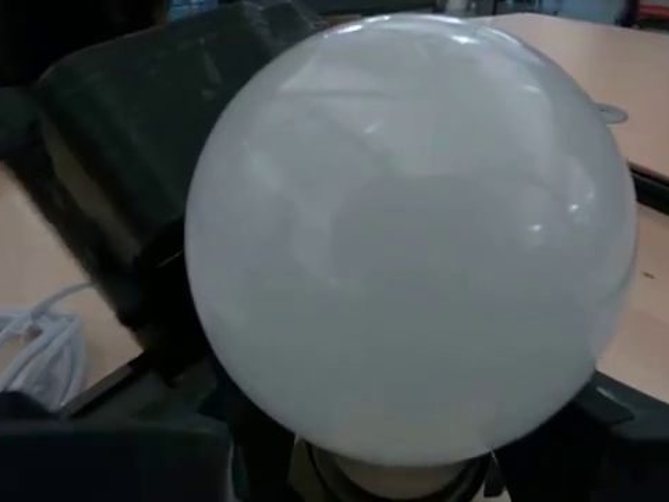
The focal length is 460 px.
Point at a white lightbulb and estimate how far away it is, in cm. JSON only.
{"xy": [411, 207], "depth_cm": 5.5}
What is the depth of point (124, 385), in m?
0.11
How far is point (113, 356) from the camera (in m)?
0.24
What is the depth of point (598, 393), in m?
0.07
